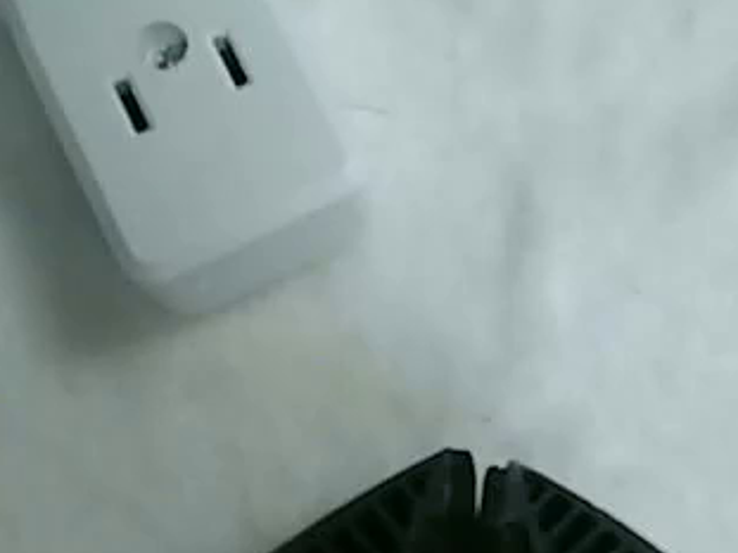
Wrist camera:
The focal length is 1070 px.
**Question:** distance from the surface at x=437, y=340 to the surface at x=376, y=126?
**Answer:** About 30 millimeters.

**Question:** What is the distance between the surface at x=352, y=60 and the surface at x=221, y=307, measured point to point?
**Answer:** About 38 millimeters.

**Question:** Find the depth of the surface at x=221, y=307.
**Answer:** About 144 millimeters.

